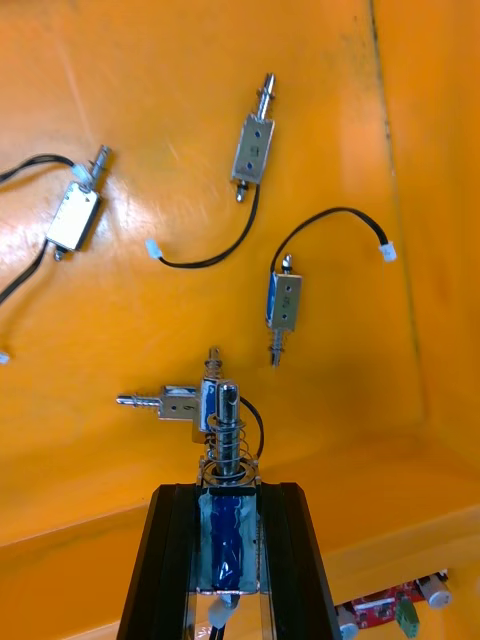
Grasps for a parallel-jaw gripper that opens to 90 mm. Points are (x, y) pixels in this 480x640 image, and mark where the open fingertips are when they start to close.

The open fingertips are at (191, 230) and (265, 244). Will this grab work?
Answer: No

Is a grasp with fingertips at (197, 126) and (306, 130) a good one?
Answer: Yes

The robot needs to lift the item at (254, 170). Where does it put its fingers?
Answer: [[215, 131], [286, 149]]

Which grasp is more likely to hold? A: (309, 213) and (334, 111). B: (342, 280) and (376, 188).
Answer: B

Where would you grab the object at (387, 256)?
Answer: [[331, 234], [387, 234]]

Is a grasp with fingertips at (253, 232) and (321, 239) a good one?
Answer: No

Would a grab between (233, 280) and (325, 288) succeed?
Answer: Yes

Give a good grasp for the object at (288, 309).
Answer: [[244, 303], [311, 304]]

